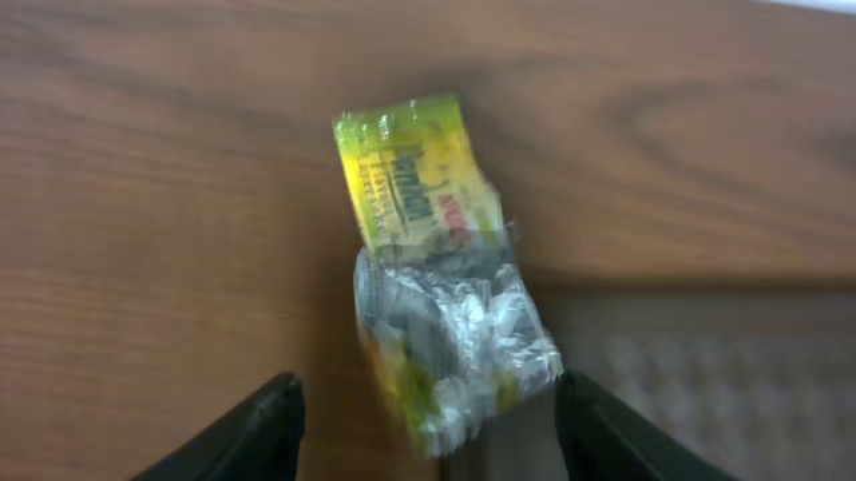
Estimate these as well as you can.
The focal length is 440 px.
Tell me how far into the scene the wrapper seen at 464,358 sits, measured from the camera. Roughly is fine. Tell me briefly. That's 14cm.
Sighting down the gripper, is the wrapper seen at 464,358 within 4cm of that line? yes
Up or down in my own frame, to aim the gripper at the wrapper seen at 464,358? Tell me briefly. It's down.
